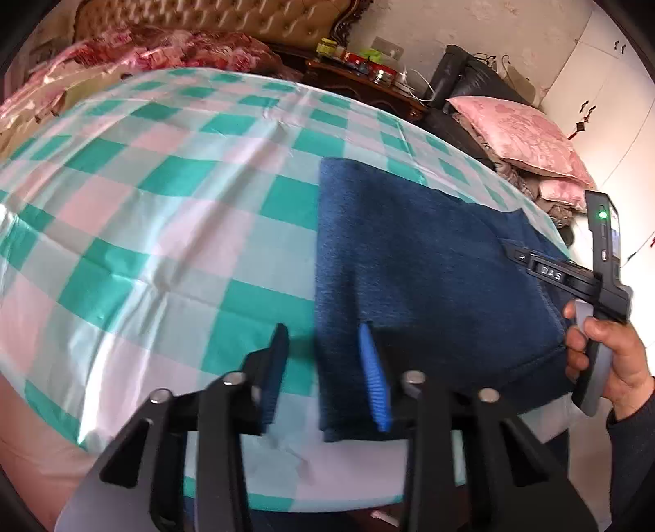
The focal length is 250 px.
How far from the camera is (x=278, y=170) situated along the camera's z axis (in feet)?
0.684

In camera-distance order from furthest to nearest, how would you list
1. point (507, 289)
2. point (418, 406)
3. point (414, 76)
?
point (414, 76), point (507, 289), point (418, 406)

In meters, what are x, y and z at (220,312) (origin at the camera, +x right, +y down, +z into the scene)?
(-0.055, 0.022, 0.123)

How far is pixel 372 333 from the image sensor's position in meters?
0.106

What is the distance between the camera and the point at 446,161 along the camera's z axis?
1.267 feet

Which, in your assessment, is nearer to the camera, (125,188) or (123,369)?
(123,369)

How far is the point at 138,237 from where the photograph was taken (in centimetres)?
13.1

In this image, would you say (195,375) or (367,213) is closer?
(195,375)

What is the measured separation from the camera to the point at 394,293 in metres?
0.145

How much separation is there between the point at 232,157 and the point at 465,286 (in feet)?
0.744

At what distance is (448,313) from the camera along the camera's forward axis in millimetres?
154

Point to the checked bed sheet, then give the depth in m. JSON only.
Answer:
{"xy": [164, 196], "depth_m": 0.156}

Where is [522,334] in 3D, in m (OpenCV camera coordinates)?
(0.179, 0.059, 0.174)

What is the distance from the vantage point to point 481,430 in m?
0.050

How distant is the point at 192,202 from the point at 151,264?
0.059 metres

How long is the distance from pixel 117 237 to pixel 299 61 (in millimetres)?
1323

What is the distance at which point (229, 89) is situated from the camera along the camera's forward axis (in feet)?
1.044

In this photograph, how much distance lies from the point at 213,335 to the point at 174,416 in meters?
0.057
